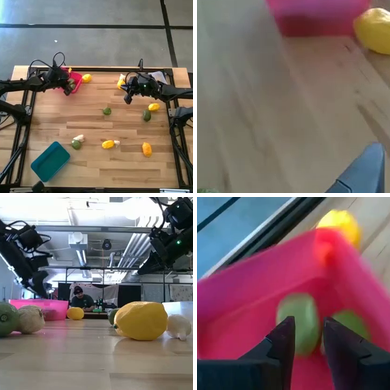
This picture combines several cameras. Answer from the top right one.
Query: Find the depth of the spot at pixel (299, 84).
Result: Roughly 34.4 cm.
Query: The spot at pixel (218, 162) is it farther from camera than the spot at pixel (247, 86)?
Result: Nope.
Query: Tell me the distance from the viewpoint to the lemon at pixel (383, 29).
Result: Roughly 32.7 cm.
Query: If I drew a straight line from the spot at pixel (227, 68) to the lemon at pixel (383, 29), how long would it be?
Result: Roughly 18.4 cm.
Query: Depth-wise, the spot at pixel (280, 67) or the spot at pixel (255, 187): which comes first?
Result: The spot at pixel (255, 187).
